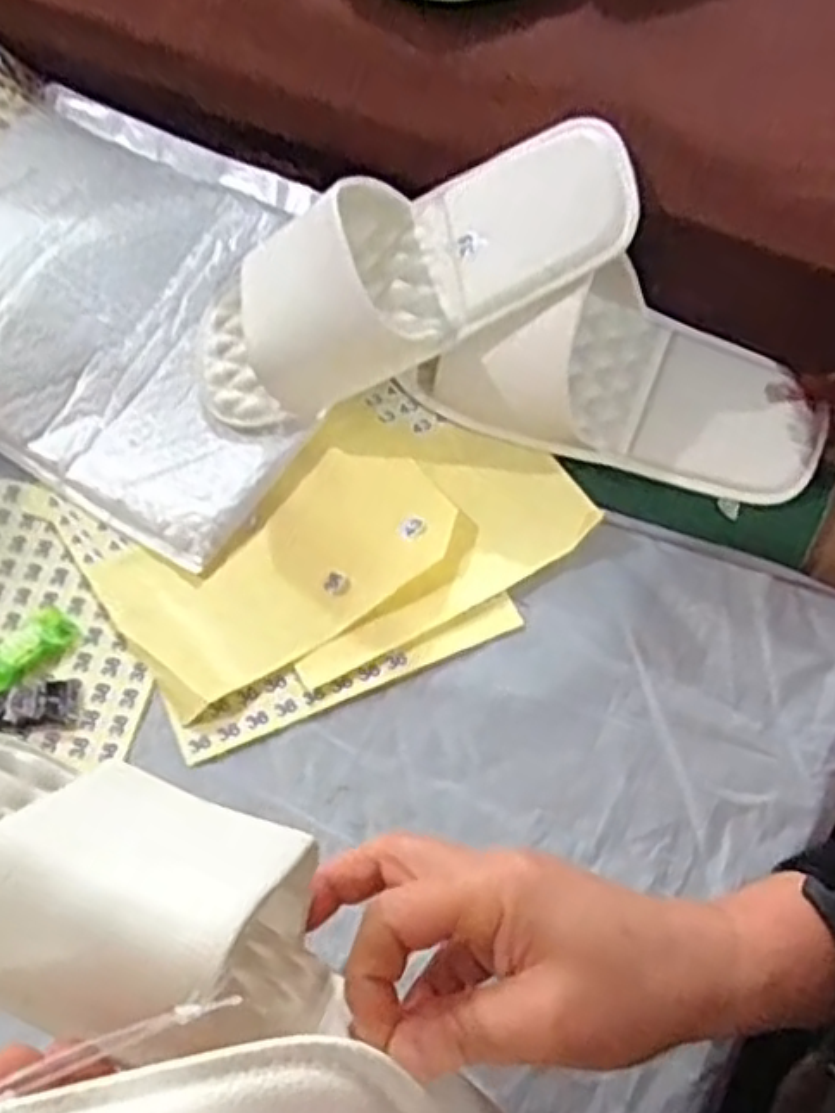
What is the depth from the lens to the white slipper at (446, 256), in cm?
49.8
